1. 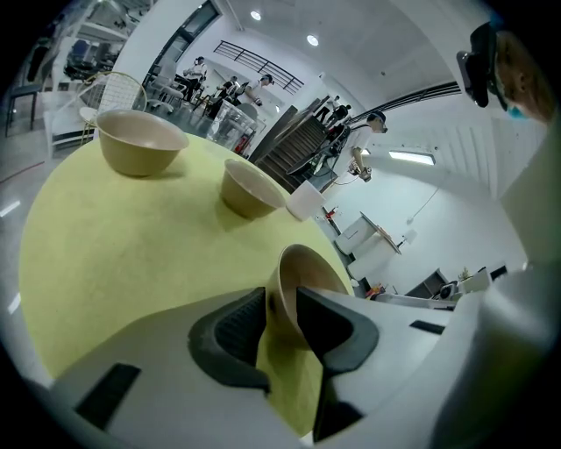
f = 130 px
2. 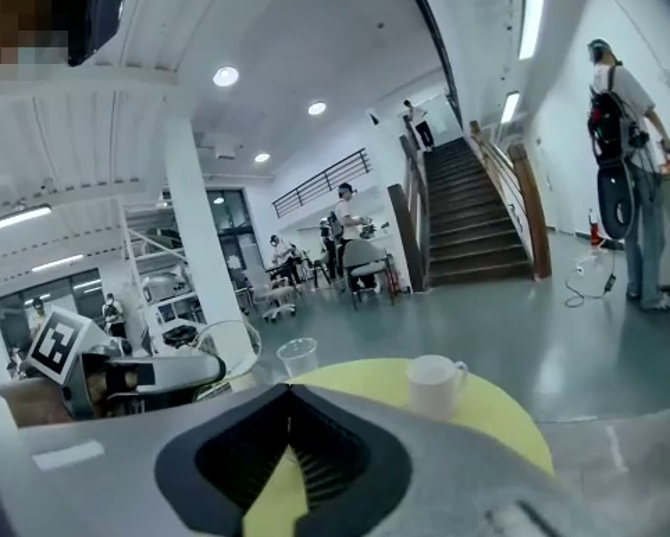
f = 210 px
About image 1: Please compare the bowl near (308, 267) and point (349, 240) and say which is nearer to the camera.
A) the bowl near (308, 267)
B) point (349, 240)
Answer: A)
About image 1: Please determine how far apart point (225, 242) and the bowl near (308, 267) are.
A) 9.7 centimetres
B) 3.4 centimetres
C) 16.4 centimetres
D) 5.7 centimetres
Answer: A)
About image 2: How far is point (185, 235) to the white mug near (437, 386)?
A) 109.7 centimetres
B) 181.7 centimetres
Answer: B)
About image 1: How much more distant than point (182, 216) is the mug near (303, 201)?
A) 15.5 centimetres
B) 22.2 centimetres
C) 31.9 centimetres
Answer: B)
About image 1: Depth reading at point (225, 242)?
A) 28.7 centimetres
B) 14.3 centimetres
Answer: B)
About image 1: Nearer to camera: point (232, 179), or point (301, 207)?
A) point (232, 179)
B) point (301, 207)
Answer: A)
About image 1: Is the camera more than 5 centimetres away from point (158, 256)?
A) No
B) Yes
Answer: B)
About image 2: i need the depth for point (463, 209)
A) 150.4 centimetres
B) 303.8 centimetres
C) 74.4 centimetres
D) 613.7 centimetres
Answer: B)
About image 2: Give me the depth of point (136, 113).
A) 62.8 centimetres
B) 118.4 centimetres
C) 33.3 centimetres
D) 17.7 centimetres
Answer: B)
